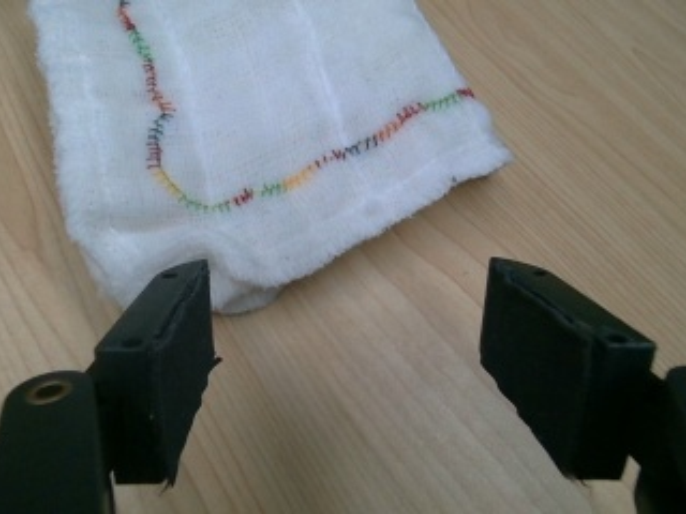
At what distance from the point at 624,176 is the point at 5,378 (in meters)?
0.24

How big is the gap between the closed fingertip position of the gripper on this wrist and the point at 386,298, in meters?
0.05

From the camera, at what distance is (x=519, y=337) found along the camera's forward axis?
8.8cm

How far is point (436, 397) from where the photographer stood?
148 millimetres

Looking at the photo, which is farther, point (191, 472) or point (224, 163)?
point (224, 163)

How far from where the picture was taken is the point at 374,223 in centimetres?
15.1

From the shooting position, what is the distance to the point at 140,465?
6.6 centimetres

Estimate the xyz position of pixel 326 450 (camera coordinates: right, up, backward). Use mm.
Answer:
(-5, -56, -134)

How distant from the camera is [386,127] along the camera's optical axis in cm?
15.9

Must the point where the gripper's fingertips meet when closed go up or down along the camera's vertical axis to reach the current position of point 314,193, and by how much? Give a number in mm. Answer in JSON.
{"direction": "up", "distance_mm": 27}

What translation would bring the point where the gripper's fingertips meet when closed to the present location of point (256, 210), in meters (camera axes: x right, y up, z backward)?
(-0.028, 0.021, -0.033)

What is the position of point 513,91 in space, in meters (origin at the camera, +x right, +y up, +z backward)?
(0.078, 0.077, -0.221)

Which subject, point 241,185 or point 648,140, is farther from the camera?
point 648,140

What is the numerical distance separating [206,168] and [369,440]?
98 millimetres

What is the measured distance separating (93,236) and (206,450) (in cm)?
6.8

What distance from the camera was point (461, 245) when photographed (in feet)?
0.58

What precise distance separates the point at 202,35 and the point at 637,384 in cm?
15.9

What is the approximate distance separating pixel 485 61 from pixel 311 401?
18.0 cm

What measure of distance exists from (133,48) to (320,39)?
0.06 m

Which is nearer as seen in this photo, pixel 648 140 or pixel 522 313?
pixel 522 313

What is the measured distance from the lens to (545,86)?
0.746ft

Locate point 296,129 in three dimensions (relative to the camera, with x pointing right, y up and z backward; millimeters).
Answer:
(-16, 42, -154)

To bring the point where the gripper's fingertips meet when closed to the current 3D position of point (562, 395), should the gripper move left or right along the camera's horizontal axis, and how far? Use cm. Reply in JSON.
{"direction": "right", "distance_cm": 3.5}

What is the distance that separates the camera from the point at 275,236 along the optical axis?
0.14 metres

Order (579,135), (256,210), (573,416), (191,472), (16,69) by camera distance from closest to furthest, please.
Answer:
(573,416) < (191,472) < (256,210) < (16,69) < (579,135)

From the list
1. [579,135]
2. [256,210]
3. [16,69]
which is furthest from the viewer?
[579,135]

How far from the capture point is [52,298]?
13.4cm
